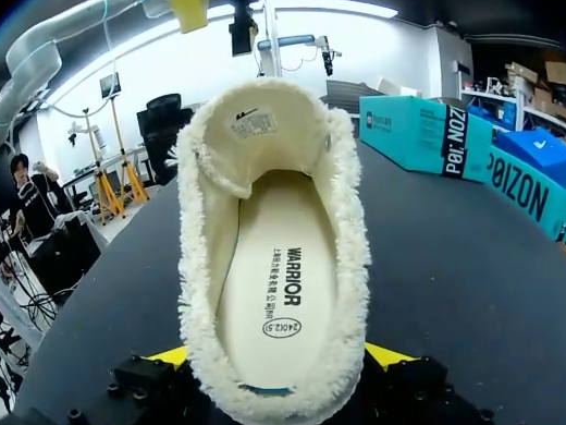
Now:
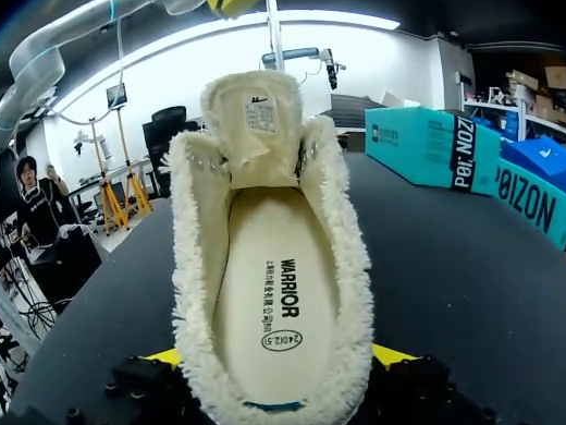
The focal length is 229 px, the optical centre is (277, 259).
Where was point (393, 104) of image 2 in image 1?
[389, 90]
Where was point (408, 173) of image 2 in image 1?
[401, 159]
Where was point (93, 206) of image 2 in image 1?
[88, 196]
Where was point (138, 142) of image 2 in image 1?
[133, 130]
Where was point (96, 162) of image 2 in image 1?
[90, 152]
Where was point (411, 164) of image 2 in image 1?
[404, 150]
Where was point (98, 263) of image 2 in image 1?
[97, 253]
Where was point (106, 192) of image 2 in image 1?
[101, 181]
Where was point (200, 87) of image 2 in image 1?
[195, 74]
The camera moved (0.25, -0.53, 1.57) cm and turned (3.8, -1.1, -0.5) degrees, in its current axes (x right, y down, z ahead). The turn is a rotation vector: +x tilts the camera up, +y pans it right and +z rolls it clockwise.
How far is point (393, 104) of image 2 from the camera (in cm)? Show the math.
In image 1: (389, 90)
Lens distortion: too large to triangulate
Depth ≈ 234.0 cm
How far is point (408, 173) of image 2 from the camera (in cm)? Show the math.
In image 1: (401, 159)
Lens distortion: too large to triangulate
Depth ≈ 35.1 cm
